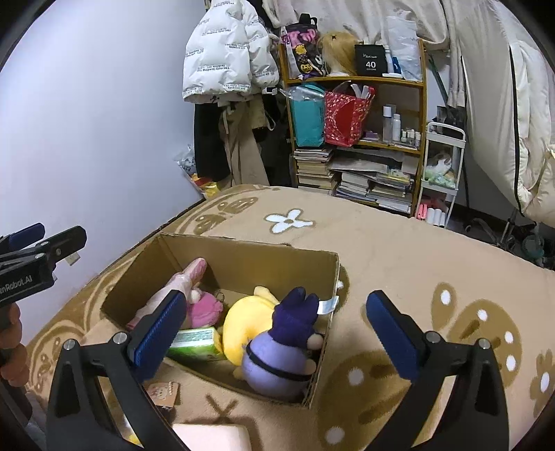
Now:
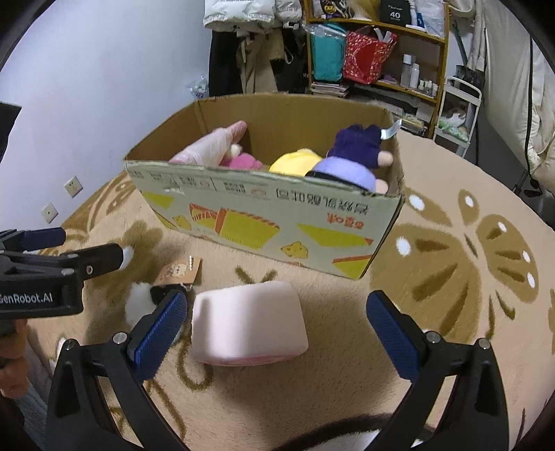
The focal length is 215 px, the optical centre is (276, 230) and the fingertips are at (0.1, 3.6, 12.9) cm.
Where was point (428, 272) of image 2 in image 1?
[378, 398]
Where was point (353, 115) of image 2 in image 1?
[303, 262]
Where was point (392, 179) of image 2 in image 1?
[320, 359]
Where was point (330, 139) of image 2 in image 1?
[283, 280]
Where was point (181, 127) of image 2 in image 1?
[150, 263]
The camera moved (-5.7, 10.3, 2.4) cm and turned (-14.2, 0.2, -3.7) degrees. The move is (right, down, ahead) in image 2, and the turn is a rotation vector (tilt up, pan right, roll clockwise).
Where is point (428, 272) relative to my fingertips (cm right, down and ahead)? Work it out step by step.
Match in image 1: (378, 398)
Lens distortion: too large to triangulate
Depth: about 18.1 cm
Right of the camera: about 15.9 cm
Down from the camera: about 4.4 cm
Offset = (right, down, depth) - fingertips = (15.9, 4.4, 18.1) - (0.1, 3.6, 12.9) = (15.8, 0.8, 5.2) cm
Between the fingers? no
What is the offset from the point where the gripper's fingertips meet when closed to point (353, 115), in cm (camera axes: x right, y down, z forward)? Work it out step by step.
Match in image 1: (303, 262)
Lens distortion: too large to triangulate
Depth: about 19.7 cm
Right of the camera: about 8.3 cm
Down from the camera: about -12.3 cm
Offset = (right, down, depth) - fingertips = (8.3, -12.3, 19.7) - (0.1, 3.6, 12.9) = (8.2, -15.9, 6.8) cm
Between the fingers? no
